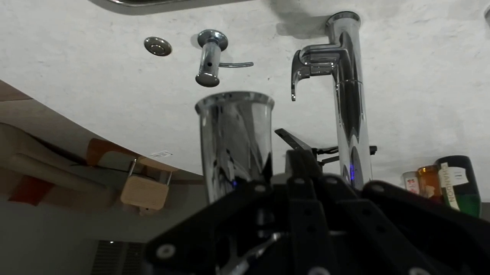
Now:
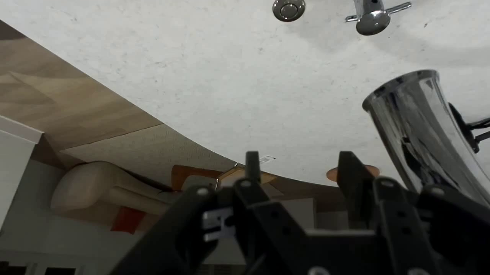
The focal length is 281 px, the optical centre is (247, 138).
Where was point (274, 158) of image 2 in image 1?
[171, 154]
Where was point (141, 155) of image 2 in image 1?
[53, 123]
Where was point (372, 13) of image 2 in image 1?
[205, 74]
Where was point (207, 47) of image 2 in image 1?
[89, 59]
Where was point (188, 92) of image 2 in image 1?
[77, 90]
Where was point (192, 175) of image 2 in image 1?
[112, 151]
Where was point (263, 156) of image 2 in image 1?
[160, 151]
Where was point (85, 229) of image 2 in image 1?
out of view
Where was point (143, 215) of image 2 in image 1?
[51, 187]
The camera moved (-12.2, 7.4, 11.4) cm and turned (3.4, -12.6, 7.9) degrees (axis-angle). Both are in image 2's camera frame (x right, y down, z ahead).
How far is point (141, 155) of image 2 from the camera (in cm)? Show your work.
In image 1: (53, 123)
Lens distortion: small
With the camera's turn undone = (53, 123) rotated by (-3.4, 12.6, -7.9) degrees = (134, 160)
Parallax in x = 134 - 141 = -7 px, too small to triangulate
Depth by eye ≈ 340.8 cm
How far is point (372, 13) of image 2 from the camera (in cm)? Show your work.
In image 1: (205, 74)
Lens distortion: small
With the camera's turn undone = (205, 74) rotated by (-3.4, 12.6, -7.9) degrees = (260, 94)
Parallax in x = 260 - 372 = -112 px
Pixels from centre = 260 - 247 = 13 px
Depth = (focal length × move right - pixels from centre × move ahead) / parallax = (281 × (-12.2) - 13 × 11.4) / (-112) = (-3428.2 - 148.2) / (-112) = -3576.4 / (-112) = 31.9 cm
